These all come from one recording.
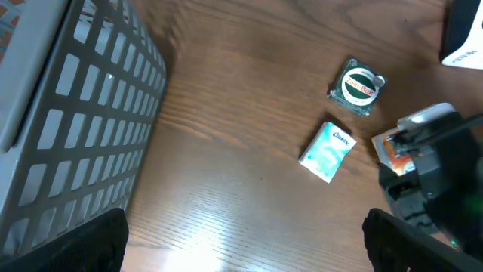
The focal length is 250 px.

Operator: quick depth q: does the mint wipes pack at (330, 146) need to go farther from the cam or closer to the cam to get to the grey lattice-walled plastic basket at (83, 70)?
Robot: closer
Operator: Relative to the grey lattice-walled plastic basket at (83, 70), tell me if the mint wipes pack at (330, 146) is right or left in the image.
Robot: right
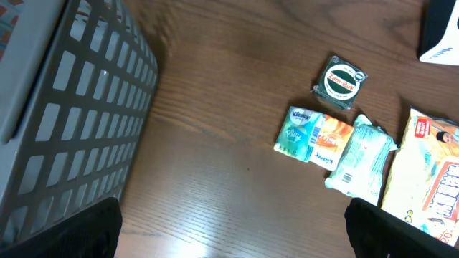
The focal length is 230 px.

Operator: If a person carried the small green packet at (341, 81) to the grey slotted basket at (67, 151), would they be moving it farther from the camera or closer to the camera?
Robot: closer
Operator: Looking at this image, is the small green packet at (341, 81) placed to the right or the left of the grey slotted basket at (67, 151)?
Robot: right
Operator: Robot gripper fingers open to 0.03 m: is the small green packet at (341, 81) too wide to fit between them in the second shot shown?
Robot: Yes
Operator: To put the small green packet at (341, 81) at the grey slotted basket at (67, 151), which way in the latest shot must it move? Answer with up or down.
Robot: down
